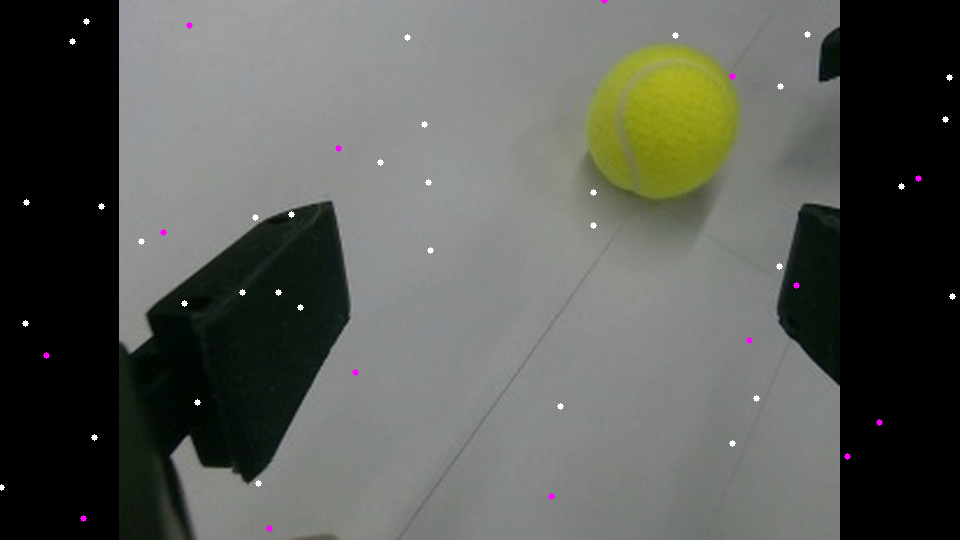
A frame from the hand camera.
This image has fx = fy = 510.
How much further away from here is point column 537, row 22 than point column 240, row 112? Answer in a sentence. Along the optical axis, point column 537, row 22 is offset behind point column 240, row 112 by 48 millimeters.
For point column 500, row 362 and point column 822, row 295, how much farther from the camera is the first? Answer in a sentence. Subtracting the depth of point column 822, row 295 from that of point column 500, row 362 gives 124 millimeters.
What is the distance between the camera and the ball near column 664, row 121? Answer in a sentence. Looking through the camera, the ball near column 664, row 121 is about 193 millimeters away.
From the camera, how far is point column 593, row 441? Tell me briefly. Point column 593, row 441 sits 190 millimeters from the camera.
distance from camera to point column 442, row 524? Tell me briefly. The scene depth at point column 442, row 524 is 175 millimeters.
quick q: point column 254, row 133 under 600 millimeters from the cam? Yes
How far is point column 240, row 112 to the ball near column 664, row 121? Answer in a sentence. A string stretched from point column 240, row 112 to the ball near column 664, row 121 would measure 198 millimeters.
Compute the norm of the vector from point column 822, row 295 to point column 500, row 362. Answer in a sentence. The segment joining point column 822, row 295 and point column 500, row 362 has a length of 138 millimeters.
